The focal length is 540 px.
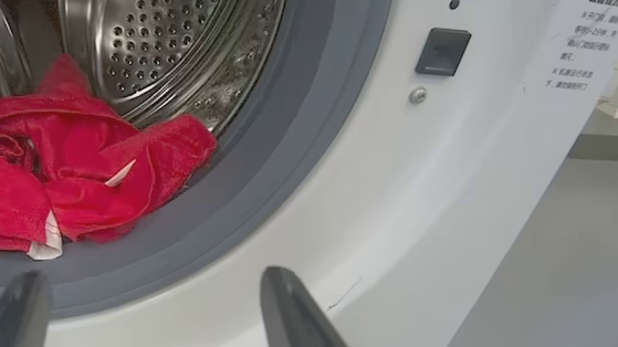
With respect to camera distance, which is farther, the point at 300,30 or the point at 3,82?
the point at 3,82

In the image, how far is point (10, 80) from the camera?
52.8 cm

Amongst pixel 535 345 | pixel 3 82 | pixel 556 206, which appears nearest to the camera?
pixel 3 82

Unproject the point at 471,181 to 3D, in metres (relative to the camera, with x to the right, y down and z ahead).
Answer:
(0.085, 0.006, 0.325)

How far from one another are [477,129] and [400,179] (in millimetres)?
45

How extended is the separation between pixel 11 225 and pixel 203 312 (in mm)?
129

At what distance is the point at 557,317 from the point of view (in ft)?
3.253

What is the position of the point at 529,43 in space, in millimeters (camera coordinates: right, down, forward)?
(100, -60, 296)

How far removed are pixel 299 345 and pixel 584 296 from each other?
1.111 m

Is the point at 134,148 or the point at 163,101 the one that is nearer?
the point at 134,148

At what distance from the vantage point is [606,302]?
107.4cm

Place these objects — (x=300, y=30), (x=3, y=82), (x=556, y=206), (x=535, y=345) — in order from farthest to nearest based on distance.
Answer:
(x=556, y=206) > (x=535, y=345) > (x=3, y=82) > (x=300, y=30)

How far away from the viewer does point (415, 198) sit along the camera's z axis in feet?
1.087

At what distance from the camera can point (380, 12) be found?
0.873 ft

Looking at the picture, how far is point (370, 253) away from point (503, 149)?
0.289 feet

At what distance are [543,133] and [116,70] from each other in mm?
417

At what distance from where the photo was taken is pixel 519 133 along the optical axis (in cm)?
32.0

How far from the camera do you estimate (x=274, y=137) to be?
0.287m

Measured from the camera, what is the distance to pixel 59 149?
0.324 m

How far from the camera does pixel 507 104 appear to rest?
12.15 inches

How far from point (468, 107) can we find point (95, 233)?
220 millimetres

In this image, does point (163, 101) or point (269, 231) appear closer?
point (269, 231)

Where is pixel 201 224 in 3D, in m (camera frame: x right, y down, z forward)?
(-0.057, 0.028, 0.292)
